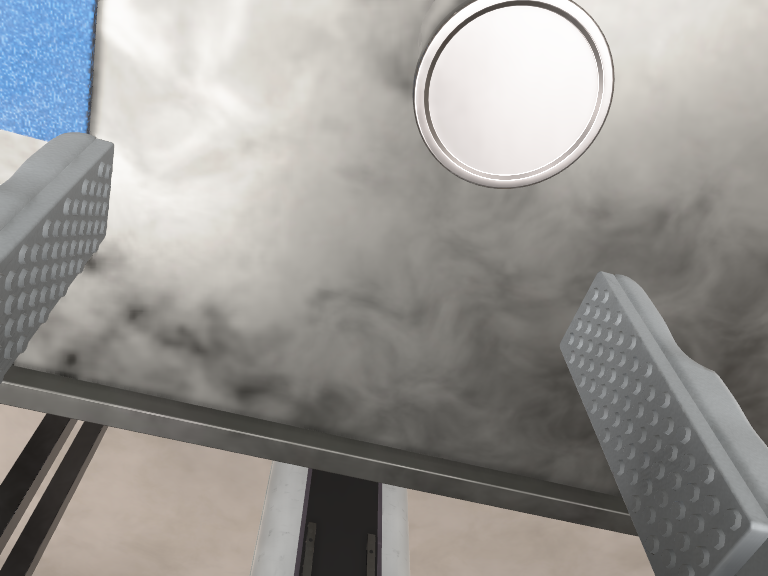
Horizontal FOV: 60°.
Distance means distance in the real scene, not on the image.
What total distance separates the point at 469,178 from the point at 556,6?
8.3 cm

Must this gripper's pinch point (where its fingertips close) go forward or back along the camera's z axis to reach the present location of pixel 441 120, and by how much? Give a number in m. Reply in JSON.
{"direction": "forward", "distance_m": 0.163}

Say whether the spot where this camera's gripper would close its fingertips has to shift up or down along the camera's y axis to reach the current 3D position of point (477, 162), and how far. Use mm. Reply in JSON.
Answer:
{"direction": "up", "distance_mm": 53}

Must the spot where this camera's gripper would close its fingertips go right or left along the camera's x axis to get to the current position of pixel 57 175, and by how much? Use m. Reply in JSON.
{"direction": "left", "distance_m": 0.050}

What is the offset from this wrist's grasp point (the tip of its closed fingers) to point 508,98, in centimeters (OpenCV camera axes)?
(6.2, -7.9, 15.8)

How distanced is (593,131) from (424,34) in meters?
0.11

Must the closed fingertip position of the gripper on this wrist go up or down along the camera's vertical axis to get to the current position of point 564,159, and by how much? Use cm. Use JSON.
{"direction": "up", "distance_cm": 5.3}

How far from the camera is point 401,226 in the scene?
45.7 cm

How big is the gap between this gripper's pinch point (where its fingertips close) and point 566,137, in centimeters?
20.0

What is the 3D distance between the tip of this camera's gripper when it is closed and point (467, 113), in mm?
183

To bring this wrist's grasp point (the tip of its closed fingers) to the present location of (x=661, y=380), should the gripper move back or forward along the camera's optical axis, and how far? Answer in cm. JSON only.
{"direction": "back", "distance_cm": 2.8}

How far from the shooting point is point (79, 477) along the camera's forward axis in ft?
3.80

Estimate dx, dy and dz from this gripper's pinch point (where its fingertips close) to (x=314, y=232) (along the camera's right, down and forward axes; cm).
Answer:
(-4.2, -3.1, 31.4)

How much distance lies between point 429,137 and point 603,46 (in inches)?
3.32

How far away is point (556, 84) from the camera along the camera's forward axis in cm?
30.0

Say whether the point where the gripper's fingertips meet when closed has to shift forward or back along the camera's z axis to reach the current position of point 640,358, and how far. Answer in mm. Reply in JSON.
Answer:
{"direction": "back", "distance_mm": 20}

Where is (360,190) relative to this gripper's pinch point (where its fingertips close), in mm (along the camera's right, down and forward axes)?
(-10, -57, 298)

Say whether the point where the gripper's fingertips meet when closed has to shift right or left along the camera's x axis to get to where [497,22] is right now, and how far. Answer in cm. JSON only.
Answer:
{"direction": "right", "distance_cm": 5.4}

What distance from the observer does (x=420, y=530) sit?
6.202 feet

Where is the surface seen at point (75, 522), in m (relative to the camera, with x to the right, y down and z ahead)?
(-0.866, 0.658, 1.880)
